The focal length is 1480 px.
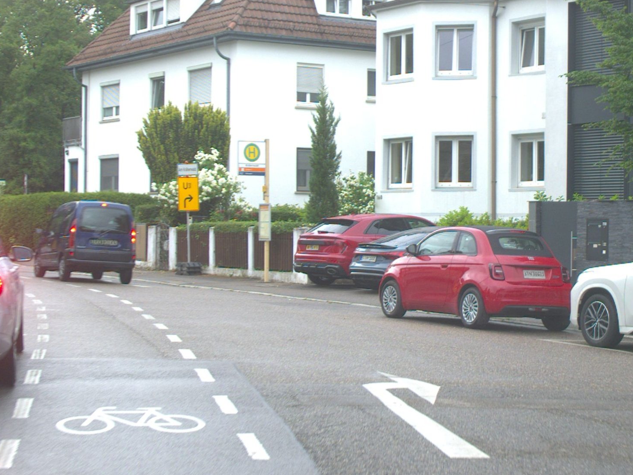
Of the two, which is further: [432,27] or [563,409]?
[432,27]

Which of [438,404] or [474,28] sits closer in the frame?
[438,404]

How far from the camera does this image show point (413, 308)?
2354 centimetres

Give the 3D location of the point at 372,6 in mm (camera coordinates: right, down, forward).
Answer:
(1951, -8075, 52148)

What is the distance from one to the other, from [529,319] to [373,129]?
30.2 meters

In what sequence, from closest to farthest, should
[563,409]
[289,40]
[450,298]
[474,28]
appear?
[563,409]
[450,298]
[474,28]
[289,40]

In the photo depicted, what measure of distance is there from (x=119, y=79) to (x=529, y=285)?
38809mm

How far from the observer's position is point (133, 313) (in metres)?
19.5

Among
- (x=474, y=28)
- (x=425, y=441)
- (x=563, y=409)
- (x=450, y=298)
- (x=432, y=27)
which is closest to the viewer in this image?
(x=425, y=441)

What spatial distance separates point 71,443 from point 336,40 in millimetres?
43200

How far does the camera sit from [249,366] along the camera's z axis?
13.5 metres

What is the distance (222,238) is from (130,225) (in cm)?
619

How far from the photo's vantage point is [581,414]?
10.7 metres

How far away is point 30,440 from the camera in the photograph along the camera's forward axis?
8.87 meters

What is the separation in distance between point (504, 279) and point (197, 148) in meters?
22.3

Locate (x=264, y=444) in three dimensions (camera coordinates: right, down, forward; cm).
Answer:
(-31, 124, 897)

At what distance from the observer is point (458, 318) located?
21.8m

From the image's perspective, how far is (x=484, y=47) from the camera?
46.1 m

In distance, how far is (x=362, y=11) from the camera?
52.1 metres

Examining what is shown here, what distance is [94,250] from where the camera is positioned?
32.6 metres

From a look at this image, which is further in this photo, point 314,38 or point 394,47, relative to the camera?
point 314,38

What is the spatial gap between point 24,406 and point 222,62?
41.1 metres

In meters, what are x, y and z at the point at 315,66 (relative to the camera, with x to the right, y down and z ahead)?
(-0.03, -5.84, 50.96)
